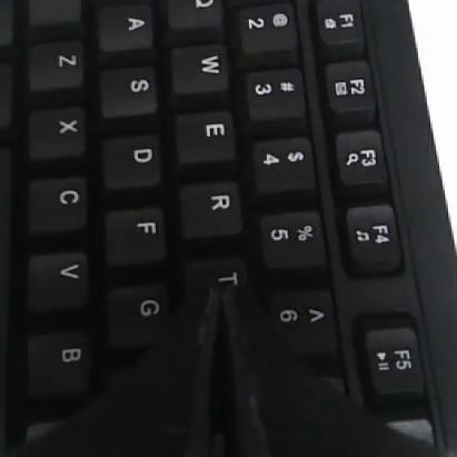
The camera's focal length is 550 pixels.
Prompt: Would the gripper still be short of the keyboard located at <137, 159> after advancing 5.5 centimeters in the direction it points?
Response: no

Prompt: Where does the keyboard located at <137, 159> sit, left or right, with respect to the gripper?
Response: left

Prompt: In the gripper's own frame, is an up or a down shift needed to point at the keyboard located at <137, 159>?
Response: up

